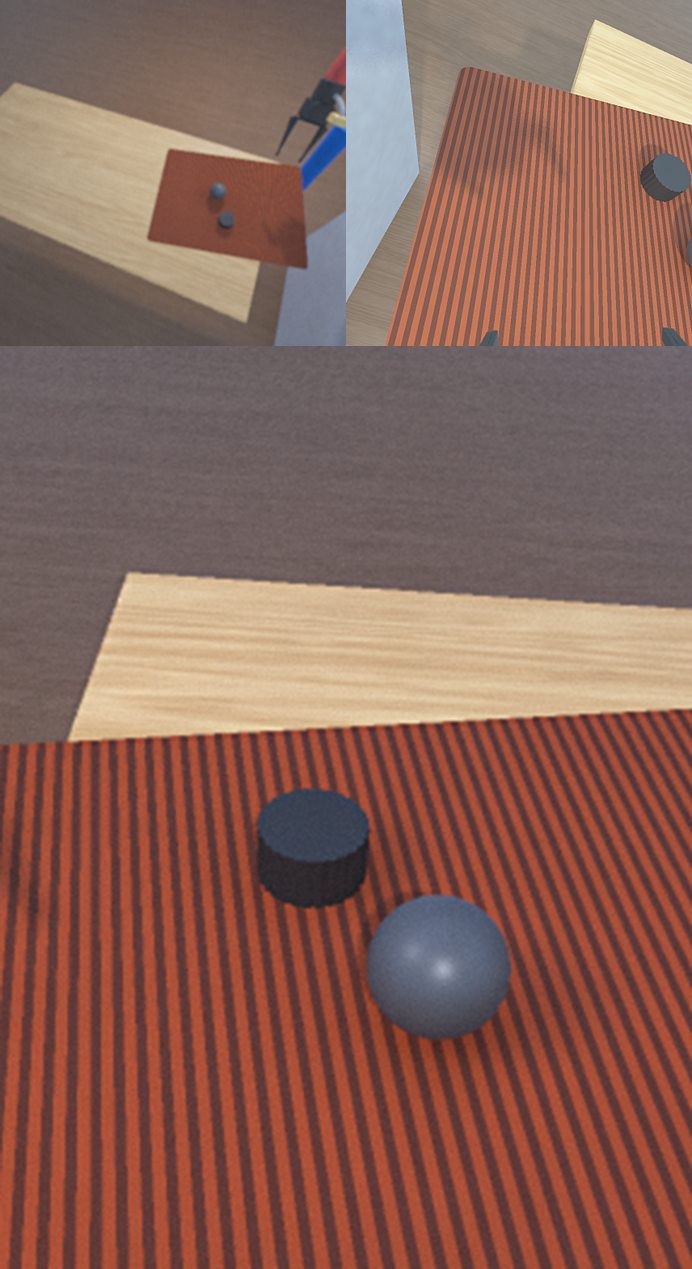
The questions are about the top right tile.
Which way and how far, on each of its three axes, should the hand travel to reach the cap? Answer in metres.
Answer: 0.111 m right, 0.059 m up, 0.215 m forward
